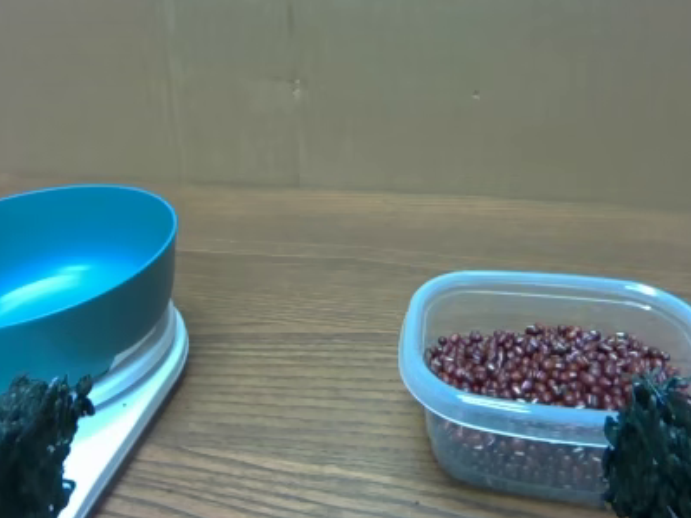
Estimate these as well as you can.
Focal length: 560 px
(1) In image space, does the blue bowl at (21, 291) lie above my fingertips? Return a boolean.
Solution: True.
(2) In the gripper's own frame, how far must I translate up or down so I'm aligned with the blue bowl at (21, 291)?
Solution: 14.2 cm down.
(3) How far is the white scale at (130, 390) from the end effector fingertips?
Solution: 27.2 cm.
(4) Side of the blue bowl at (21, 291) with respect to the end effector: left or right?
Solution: Left.
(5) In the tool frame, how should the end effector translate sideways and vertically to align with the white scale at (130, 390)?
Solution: 12.8 cm left and 16.1 cm down.
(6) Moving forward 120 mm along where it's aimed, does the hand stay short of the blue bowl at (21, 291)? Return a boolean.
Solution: True
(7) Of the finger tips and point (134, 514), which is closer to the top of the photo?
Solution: The finger tips.
